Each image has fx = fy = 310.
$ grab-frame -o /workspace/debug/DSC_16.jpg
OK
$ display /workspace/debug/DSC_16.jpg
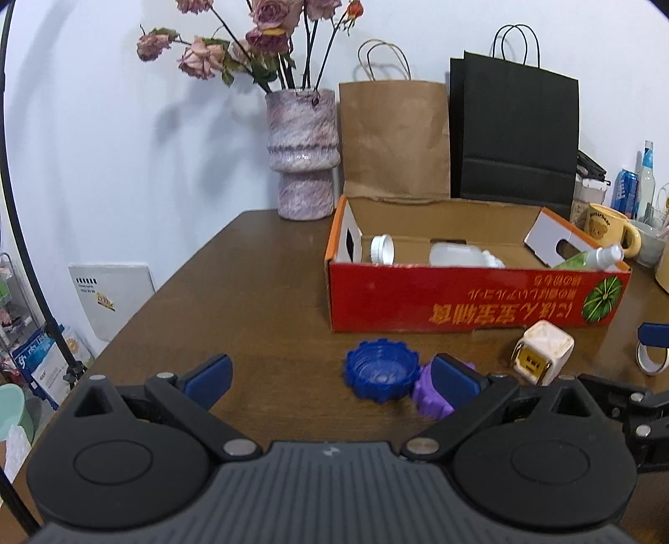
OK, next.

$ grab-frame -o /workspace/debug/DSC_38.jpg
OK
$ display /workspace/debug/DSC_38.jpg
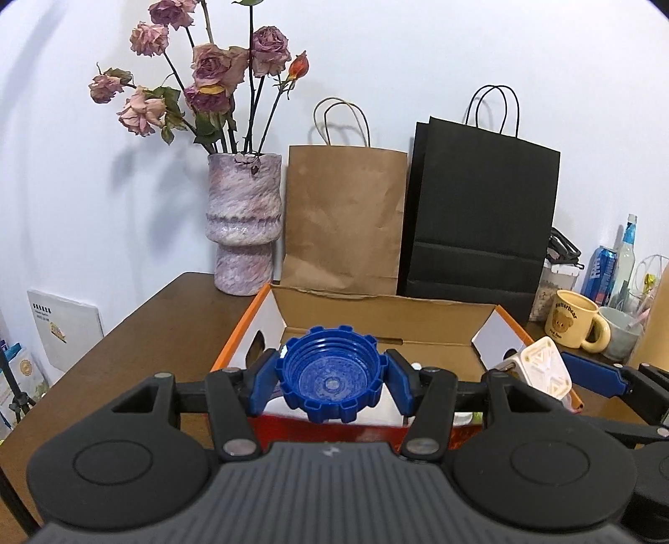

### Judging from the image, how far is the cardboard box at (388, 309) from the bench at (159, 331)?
33.0 cm

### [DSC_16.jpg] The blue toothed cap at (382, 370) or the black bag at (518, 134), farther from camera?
the black bag

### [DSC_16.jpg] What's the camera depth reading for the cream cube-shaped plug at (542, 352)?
19.5 cm

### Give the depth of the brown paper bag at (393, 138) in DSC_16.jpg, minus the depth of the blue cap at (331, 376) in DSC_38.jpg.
38.1 cm

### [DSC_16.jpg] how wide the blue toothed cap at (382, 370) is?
5.4 cm

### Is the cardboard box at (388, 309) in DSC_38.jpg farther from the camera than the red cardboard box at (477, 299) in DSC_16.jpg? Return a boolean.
true

